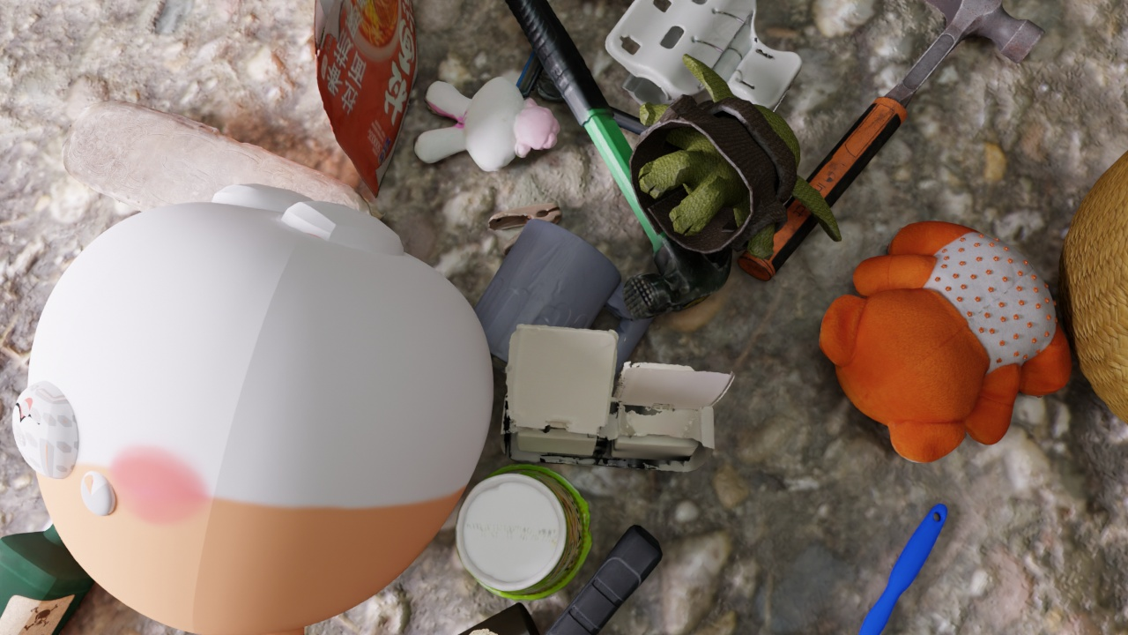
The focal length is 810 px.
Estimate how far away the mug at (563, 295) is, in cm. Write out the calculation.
Opposite edges: (496, 272), (631, 353)
Real span ≈ 11.8 cm
Apparent span = √((631 − 496)² + (353 − 272)²) = 157 px
Distance = focal length × real span / apparent span = 810 × 11.8 / 157 = 60.9 cm
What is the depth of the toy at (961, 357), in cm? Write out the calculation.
Opposite edges: (859, 263), (1004, 435)
Real span ≈ 16.3 cm
Apparent span = √((1004 − 859)² + (435 − 263)²) = 225 px
Distance = focal length × real span / apparent span = 810 × 16.3 / 225 = 58.7 cm
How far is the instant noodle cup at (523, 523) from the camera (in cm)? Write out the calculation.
Opposite edges: (455, 533), (591, 533)
Real span ≈ 9.2 cm
Apparent span = 591 − 455 = 136 px
Distance = focal length × real span / apparent span = 810 × 9.2 / 136 = 54.8 cm
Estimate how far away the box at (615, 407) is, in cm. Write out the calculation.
Opposite edges: (506, 365), (732, 382)
Real span ≈ 14.8 cm
Apparent span = √((732 − 506)² + (382 − 365)²) = 227 px
Distance = focal length × real span / apparent span = 810 × 14.8 / 227 = 52.8 cm
